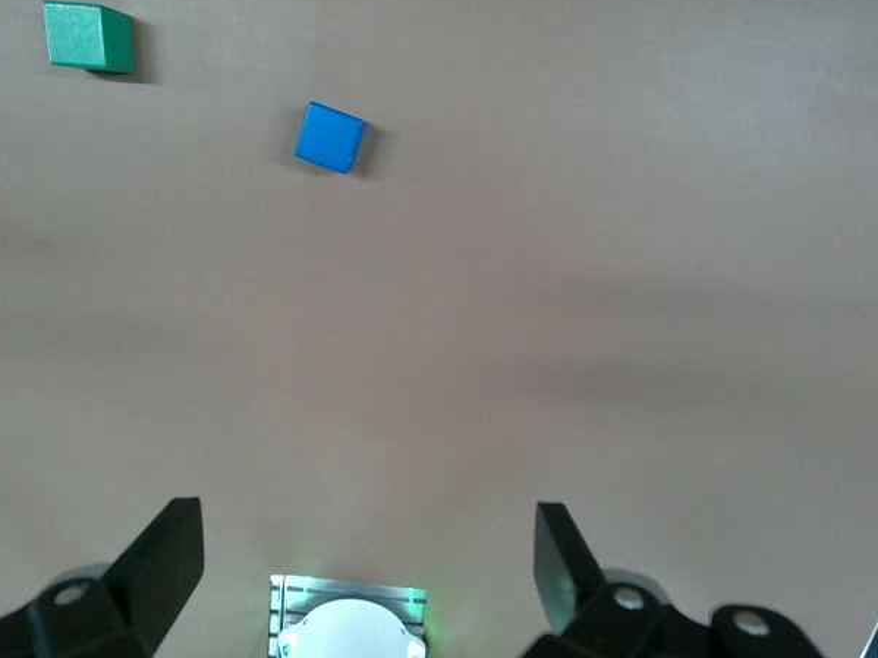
Operator: Looking at this frame, how far are the fingertips from the blue cube located at <329, 138>, in centimeters? Roughly is fine.
Robot: 40 centimeters
